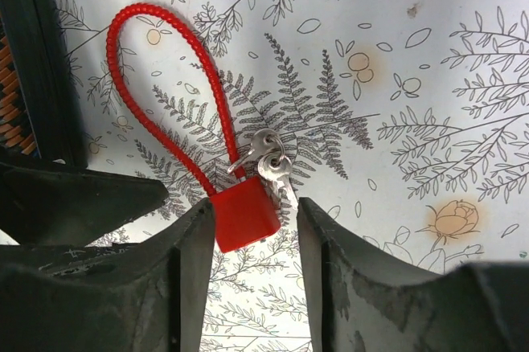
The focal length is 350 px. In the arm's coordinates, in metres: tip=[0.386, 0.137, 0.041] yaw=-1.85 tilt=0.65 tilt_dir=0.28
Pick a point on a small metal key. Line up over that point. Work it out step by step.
Small metal key: at (274, 163)
Going straight down, the gripper lands at: (281, 177)
Error right in the image ~ -0.004 m
Error up in the image ~ 0.007 m
Image right, in the arm's axes = (cos(yaw), sin(yaw)) = (cos(-1.85), sin(-1.85)) = (-0.276, -0.961)
Image up, in the arm's axes = (-sin(yaw), cos(yaw)) = (0.961, -0.276)
Move = error right * image right + error up * image up = -0.004 * (-0.276, -0.961) + 0.007 * (0.961, -0.276) = (0.008, 0.002) m
Goal = tip + move = (0.386, 0.137) + (0.008, 0.002) = (0.394, 0.139) m
Distance to move = sqrt(0.008**2 + 0.002**2) = 0.008 m
Lined up to begin with (within 0.02 m)? 0.008 < 0.02, so yes
